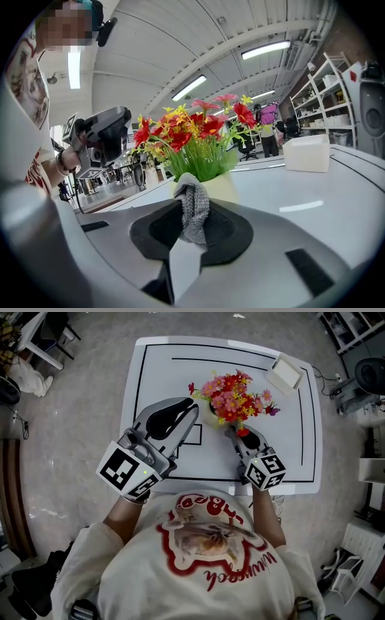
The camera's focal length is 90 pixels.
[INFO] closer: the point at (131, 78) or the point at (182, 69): the point at (131, 78)
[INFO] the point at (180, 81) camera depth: 2.1 m
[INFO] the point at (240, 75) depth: 2.4 m
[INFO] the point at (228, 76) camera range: 2.5 m
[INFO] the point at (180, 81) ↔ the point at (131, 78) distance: 1.3 m
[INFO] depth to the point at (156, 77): 1.9 m
